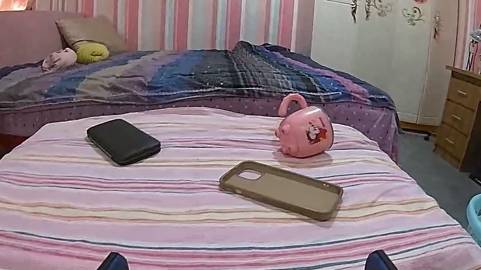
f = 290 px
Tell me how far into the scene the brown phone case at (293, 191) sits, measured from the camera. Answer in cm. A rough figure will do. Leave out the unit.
36
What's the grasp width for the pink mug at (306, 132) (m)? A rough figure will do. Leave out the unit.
0.08
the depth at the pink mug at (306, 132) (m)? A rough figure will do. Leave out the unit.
0.43
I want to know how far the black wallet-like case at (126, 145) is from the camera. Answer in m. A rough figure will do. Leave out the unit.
0.43
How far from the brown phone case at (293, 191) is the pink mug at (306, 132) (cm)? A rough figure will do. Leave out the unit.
12
